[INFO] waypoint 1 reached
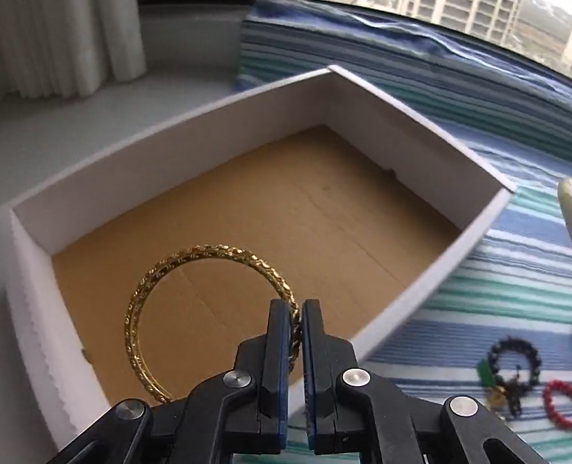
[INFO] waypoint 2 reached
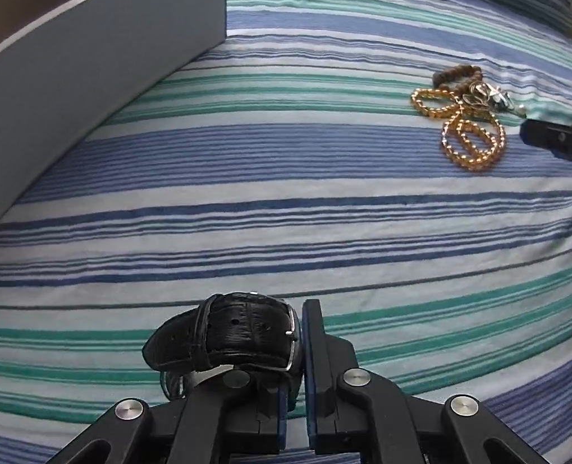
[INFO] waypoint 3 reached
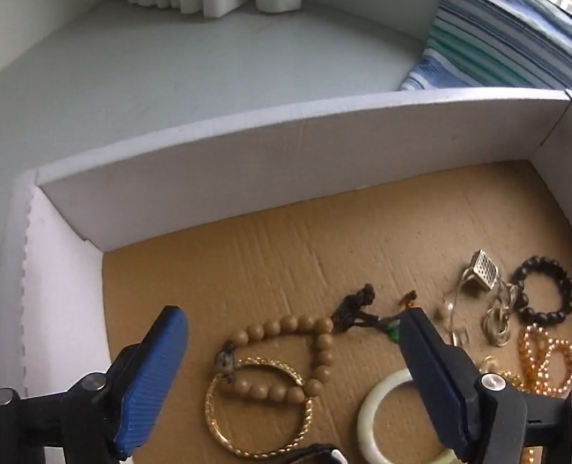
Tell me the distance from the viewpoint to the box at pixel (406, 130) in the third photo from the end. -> 40.2 cm
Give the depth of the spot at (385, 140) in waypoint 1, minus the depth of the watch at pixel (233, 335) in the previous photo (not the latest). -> 35.7 cm
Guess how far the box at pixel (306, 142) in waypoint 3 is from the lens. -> 20.6 cm
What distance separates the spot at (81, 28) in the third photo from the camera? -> 44.2 cm
